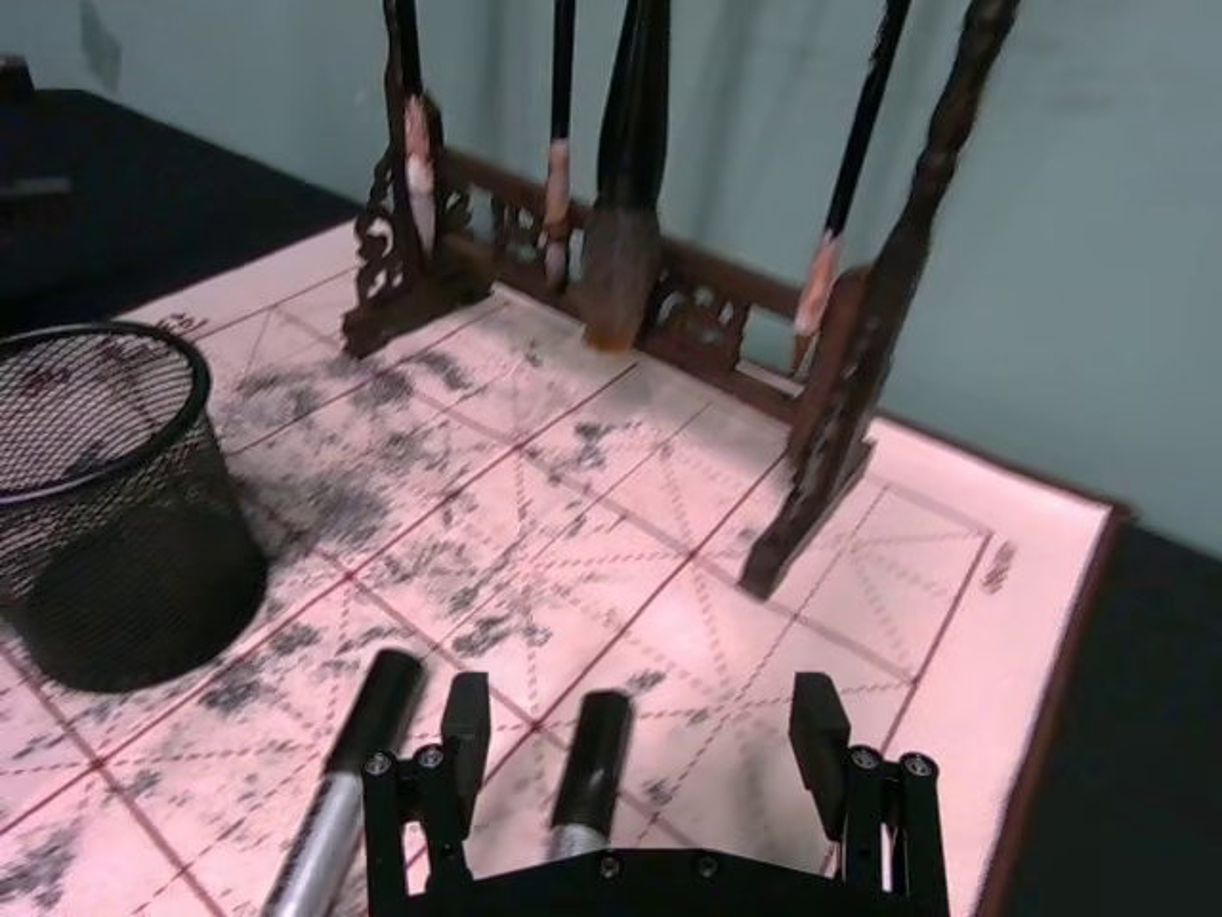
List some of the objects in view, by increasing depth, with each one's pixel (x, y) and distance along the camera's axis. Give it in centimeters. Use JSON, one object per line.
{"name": "black and silver marker", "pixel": [323, 851], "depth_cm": 21.1}
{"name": "black and silver marker", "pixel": [585, 807], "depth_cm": 22.4}
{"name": "black mesh pen holder", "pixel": [130, 558], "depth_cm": 22.7}
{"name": "calligraphy brush", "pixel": [812, 302], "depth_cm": 26.8}
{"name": "calligraphy brush", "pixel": [623, 239], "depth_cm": 29.0}
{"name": "calligraphy brush", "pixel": [558, 191], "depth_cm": 31.8}
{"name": "white calligraphy practice mat", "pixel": [518, 503], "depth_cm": 33.9}
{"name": "calligraphy brush", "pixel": [419, 119], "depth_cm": 34.6}
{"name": "dark wooden brush stand", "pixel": [489, 218], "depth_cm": 41.2}

